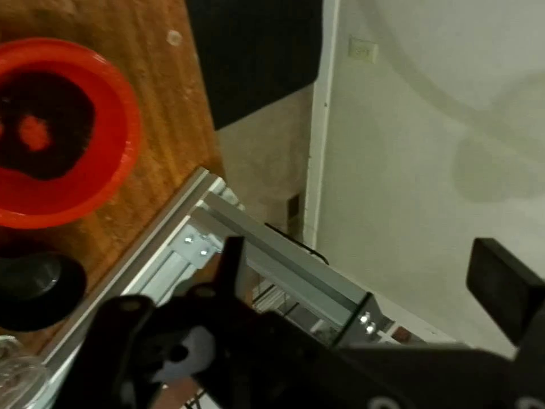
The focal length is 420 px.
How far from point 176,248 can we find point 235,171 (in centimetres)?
132.9

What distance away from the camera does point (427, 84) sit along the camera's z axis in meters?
1.577

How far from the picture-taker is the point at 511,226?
1612 millimetres

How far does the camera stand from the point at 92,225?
436 millimetres

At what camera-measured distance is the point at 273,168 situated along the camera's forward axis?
200.2 cm

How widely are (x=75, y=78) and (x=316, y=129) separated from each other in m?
1.819

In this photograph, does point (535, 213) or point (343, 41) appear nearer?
point (535, 213)

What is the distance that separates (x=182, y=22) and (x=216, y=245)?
0.818ft

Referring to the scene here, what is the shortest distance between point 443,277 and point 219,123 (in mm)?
1270

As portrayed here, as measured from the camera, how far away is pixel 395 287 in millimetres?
2263

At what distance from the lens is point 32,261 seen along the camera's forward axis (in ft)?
1.244

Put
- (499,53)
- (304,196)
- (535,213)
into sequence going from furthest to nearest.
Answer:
1. (304,196)
2. (535,213)
3. (499,53)

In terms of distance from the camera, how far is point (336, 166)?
2.134m

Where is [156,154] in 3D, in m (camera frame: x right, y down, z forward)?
(-0.128, -0.056, 0.462)

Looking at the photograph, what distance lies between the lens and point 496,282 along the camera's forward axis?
139mm

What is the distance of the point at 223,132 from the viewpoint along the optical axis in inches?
64.27

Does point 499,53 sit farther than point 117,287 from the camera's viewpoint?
Yes

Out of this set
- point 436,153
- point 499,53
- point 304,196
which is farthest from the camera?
point 304,196

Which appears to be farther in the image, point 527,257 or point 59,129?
point 527,257

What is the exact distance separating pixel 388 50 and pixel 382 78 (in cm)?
11.5

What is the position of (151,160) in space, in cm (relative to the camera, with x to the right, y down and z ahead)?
(-13.2, -4.8, 45.9)

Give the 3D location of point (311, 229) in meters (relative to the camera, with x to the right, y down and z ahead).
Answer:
(0.236, 0.153, 2.515)

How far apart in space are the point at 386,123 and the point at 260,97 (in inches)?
21.85
